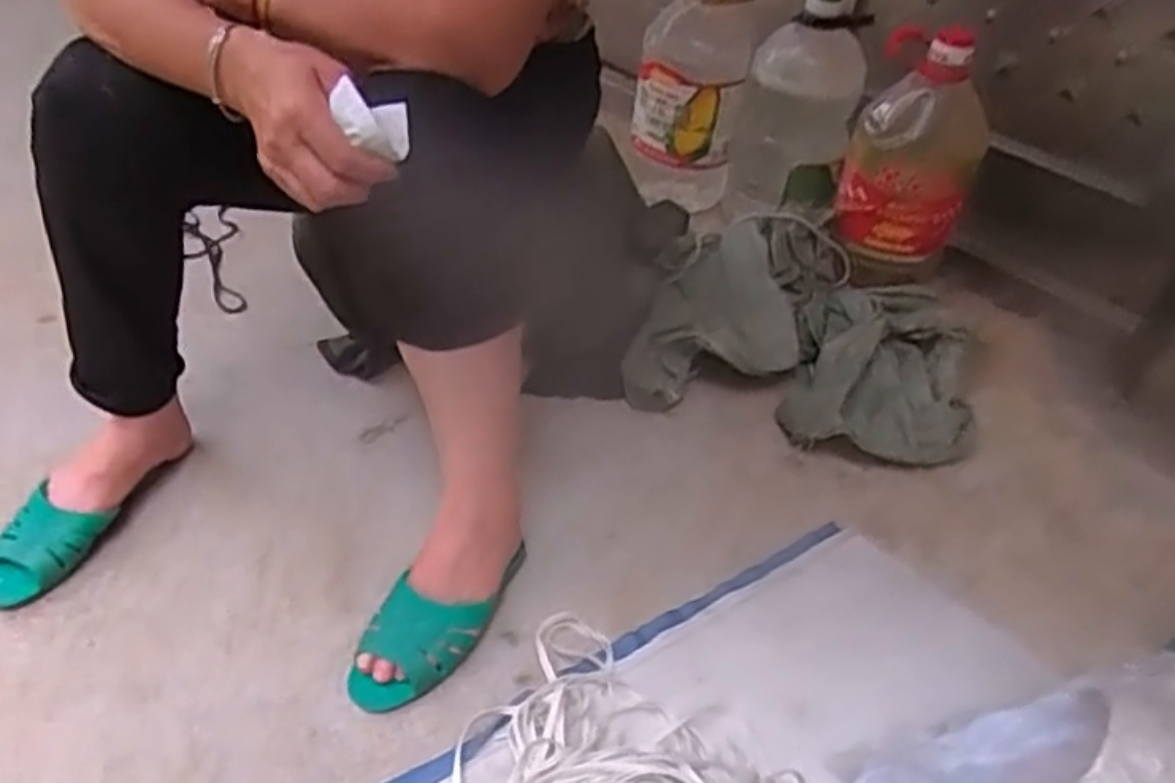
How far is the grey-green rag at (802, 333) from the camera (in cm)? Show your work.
Opposite edges: (626, 349), (972, 432)
Real size ~ 43.3 cm
Size in the image = sqrt((972 - 626)**2 + (432 - 349)**2) = 356 px
Focal length ~ 980 px
Distance = focal length * real size / size in the image = 980 * 43.3 / 356 = 119.2 cm
